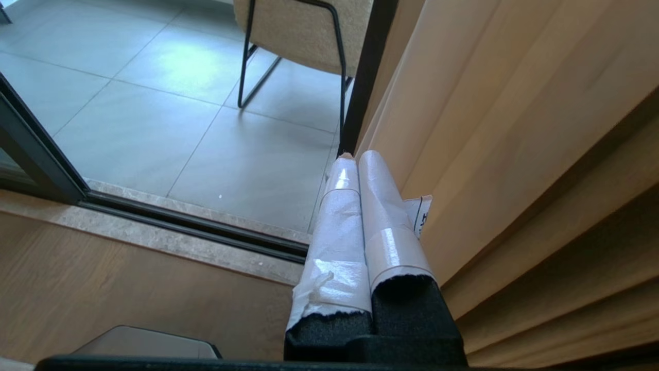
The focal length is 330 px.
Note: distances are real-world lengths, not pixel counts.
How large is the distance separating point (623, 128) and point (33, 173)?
1444mm

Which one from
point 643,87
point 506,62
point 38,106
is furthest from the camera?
point 38,106

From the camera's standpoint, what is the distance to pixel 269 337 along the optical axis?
3.502 feet

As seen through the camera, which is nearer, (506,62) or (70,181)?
(506,62)

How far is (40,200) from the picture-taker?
1201mm

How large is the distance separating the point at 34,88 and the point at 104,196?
32.44 inches

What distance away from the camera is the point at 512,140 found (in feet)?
1.044

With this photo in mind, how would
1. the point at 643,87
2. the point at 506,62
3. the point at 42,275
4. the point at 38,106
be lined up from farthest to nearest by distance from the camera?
the point at 38,106 > the point at 42,275 > the point at 506,62 > the point at 643,87

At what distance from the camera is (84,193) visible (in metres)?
1.252

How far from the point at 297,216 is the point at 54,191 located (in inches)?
34.05

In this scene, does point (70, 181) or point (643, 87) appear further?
point (70, 181)

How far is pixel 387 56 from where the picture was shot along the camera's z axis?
0.532 m

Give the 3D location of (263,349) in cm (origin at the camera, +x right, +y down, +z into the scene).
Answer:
(-21.4, 50.9, 104.6)

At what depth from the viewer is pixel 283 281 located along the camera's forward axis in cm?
116.9

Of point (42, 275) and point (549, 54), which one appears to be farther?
point (42, 275)

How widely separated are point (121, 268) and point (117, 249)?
0.079 m

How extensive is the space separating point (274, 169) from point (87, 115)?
0.914 m

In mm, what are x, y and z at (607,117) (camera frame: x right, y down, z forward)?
(199, -51, 237)

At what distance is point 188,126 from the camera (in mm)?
1569

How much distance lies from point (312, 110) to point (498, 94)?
1.495 meters

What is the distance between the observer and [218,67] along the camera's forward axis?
183.6 centimetres

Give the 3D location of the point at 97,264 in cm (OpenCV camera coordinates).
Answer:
(-80.0, 26.2, 112.4)

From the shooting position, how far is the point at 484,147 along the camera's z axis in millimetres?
354
